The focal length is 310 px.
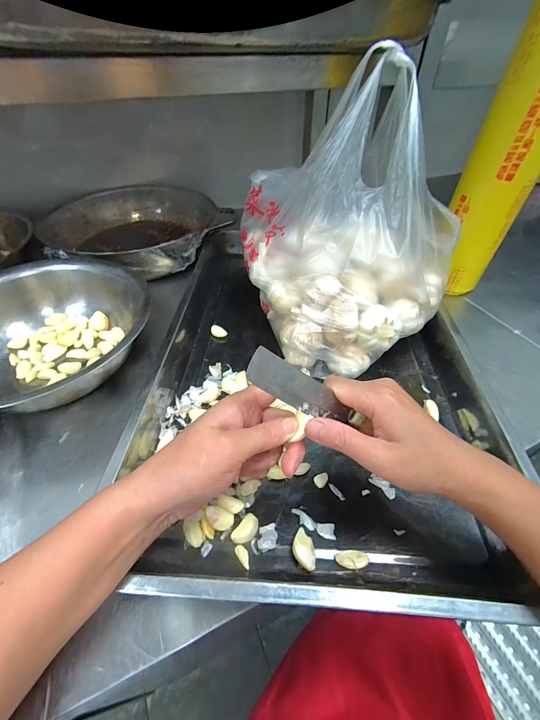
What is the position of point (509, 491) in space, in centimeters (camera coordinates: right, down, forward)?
(16.0, 8.8, 20.5)

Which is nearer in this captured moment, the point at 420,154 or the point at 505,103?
the point at 420,154

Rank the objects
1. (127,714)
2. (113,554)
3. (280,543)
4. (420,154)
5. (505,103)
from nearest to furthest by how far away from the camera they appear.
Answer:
(113,554) < (280,543) < (420,154) < (505,103) < (127,714)

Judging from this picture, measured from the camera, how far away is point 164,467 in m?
0.197

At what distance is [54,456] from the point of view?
34.0 centimetres

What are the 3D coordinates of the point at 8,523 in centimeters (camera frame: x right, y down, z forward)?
(-25.6, 16.0, 30.0)

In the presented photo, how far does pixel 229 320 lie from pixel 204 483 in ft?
1.102

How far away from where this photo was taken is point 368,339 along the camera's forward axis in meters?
0.381

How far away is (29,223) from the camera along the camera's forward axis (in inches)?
21.62

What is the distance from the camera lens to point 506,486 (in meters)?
0.206

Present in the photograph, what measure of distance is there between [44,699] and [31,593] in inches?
4.56

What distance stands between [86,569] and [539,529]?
0.287 metres

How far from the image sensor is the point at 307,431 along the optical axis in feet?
0.734

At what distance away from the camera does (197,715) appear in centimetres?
75.3

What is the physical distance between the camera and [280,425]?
0.744 feet

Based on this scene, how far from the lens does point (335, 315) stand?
1.211 ft

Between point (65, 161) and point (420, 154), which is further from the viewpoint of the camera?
point (65, 161)

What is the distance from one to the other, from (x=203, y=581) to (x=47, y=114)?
118.6cm

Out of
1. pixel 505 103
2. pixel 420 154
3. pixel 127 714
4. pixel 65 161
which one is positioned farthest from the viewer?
pixel 65 161

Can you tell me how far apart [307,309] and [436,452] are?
0.221 meters

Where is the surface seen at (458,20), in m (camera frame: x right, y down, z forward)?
(0.410, -0.740, 0.669)

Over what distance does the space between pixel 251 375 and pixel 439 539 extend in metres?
0.244

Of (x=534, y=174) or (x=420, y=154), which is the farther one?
(x=534, y=174)
